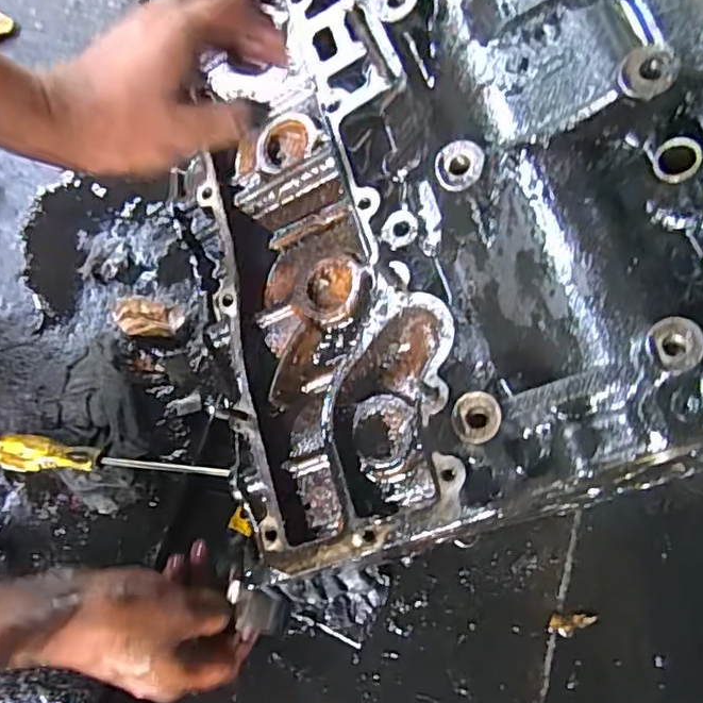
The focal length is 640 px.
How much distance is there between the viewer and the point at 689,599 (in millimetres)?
582

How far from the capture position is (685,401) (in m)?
0.250

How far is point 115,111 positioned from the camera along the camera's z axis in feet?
1.100

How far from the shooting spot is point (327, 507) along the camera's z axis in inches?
15.34

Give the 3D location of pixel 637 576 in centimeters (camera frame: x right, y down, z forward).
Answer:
(26.7, 21.2, 58.3)

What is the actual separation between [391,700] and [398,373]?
1.037 ft

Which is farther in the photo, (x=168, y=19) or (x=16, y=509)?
(x=16, y=509)

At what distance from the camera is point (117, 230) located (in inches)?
27.67

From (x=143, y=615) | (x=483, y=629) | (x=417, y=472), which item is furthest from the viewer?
(x=483, y=629)

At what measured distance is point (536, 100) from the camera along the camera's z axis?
1.024ft

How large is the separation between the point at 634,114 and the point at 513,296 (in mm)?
98

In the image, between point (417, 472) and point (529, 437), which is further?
point (417, 472)

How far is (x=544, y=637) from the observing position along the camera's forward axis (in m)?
0.559

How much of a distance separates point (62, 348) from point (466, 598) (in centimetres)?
46.6

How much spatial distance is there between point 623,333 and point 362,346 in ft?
0.503

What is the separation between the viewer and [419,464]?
37.3 cm

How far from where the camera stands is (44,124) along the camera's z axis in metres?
0.323

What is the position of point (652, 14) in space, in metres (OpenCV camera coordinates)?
(0.139, -0.153, 0.320)

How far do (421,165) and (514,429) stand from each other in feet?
0.593

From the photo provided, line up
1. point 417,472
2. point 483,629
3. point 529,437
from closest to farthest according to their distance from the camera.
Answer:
point 529,437, point 417,472, point 483,629

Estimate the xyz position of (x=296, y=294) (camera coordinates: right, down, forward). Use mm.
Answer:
(-37, -36, 434)

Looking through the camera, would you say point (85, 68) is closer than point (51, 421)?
Yes

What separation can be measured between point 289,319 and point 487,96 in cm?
17.9
